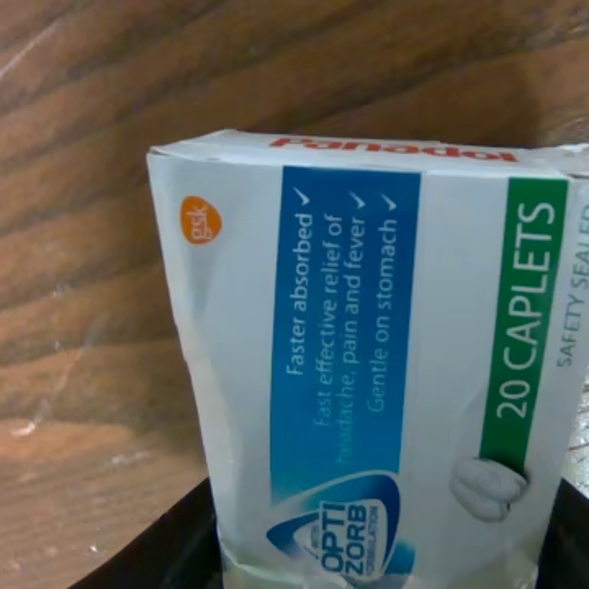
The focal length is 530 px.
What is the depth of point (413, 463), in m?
0.061
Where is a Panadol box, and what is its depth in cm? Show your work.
Location: (388, 267)
Edges: (187, 358), (588, 361)
Span in pixels = √((588 − 187)² + (361 − 358)²) = 401 px
Physical span ≈ 4.4 cm
Depth = focal length × physical span ÷ span in pixels = 530 × 4.4 ÷ 401 = 5.8 cm
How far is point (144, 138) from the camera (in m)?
0.090
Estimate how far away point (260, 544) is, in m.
0.066
